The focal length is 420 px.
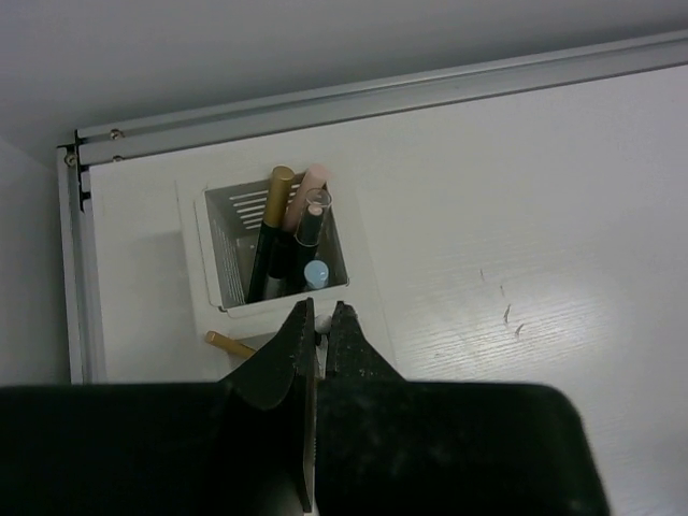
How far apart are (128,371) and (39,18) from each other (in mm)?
289

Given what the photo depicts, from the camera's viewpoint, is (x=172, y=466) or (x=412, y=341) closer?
(x=172, y=466)

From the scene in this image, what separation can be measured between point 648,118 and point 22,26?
576mm

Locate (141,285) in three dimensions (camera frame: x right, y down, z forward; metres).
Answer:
(-0.183, 0.024, 0.371)

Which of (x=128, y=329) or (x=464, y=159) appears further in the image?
(x=464, y=159)

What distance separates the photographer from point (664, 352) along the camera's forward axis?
0.37 meters

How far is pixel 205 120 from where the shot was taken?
43.1 centimetres

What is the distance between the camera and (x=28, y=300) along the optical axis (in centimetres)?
42.2

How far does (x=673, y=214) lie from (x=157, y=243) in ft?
1.61

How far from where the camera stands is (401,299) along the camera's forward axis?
377mm

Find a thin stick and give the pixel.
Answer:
(320,321)

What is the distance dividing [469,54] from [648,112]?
194mm

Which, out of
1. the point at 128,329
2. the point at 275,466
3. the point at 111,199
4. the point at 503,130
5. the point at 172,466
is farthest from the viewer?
the point at 503,130

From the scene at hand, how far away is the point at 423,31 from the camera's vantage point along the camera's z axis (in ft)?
1.37

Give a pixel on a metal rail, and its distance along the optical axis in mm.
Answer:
(376, 97), 441 mm

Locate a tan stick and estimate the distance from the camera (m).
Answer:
(229,344), 0.228 m

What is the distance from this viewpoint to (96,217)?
384 mm

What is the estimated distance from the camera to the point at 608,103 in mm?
432

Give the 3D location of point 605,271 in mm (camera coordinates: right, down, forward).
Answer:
(240, 12, 389)

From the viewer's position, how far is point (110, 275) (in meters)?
0.37
